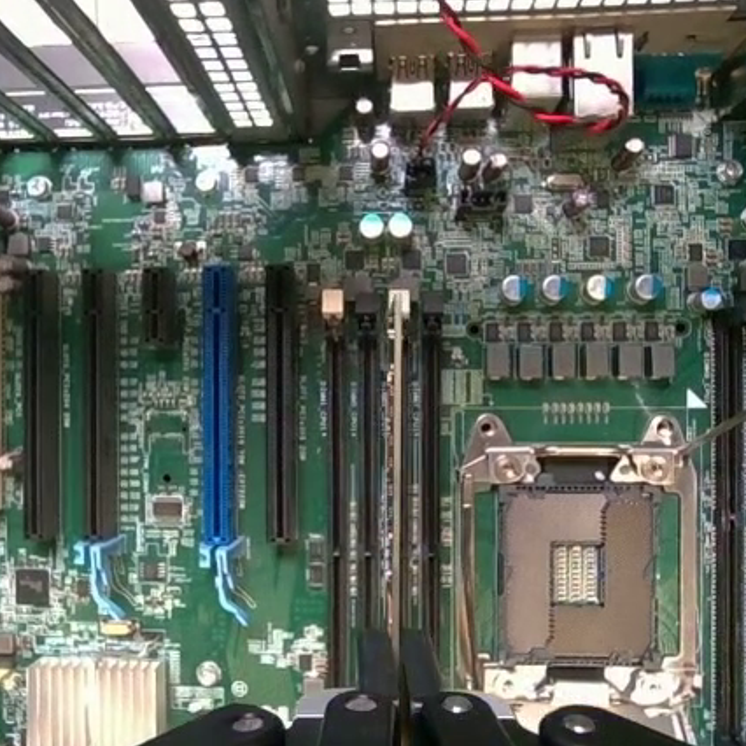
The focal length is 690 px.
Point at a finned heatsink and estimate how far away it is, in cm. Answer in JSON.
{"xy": [97, 711], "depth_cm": 22.8}
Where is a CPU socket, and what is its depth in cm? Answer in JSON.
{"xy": [578, 559], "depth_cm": 22.3}
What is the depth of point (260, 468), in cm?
23.1
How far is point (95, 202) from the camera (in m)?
0.236
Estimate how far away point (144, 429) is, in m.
0.234
